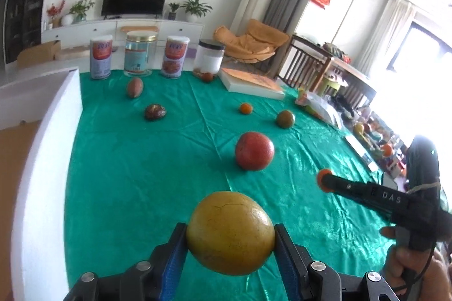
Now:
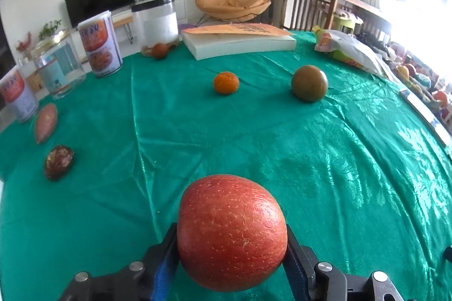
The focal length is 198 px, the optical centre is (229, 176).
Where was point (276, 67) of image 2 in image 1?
[270, 107]
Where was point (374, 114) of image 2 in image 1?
[318, 142]
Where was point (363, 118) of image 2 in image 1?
[311, 142]
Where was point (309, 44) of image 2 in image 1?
[293, 98]
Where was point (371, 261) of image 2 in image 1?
[304, 190]
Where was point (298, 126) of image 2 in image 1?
[276, 136]
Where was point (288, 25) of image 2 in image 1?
[282, 75]
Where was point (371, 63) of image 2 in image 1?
[329, 117]
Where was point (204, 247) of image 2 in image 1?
[253, 142]
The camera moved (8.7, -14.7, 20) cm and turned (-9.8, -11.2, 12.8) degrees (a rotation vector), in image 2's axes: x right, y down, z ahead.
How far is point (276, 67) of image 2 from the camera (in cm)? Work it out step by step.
Same point in image 1: (270, 107)
Lens distortion: too large to triangulate
Estimated depth ≈ 28.1 cm
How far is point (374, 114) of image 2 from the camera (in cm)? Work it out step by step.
Same point in image 1: (318, 142)
Lens distortion: too large to triangulate
Estimated depth ≈ 23.1 cm
